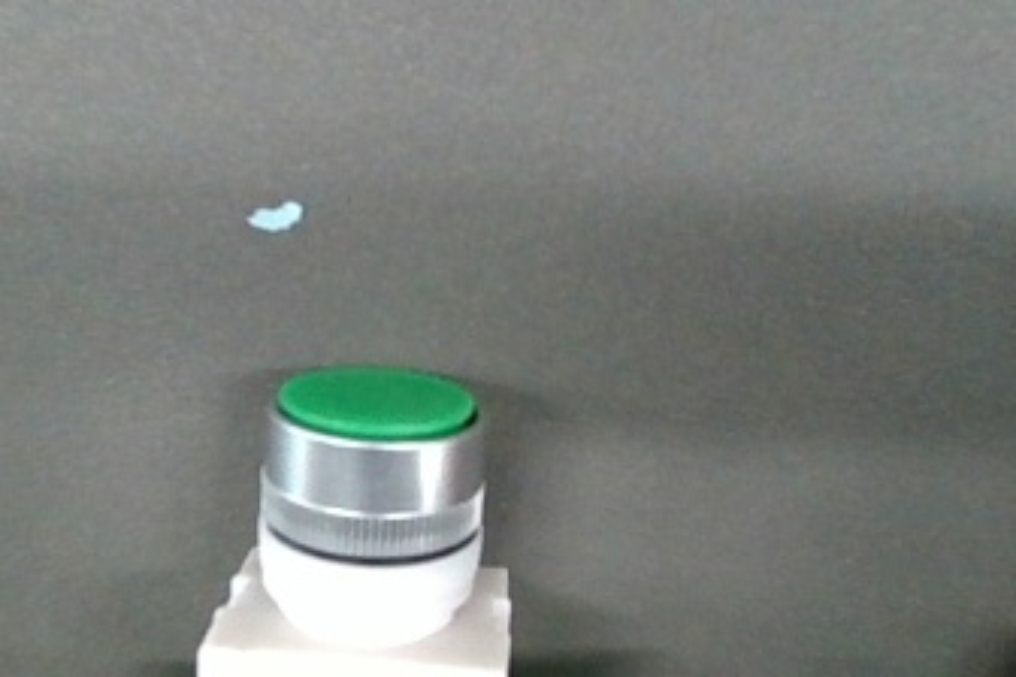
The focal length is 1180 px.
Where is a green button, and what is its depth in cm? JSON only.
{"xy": [394, 406], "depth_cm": 14.6}
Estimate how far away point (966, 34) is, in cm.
14.7
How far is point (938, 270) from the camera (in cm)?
15.5
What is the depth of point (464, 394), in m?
0.15
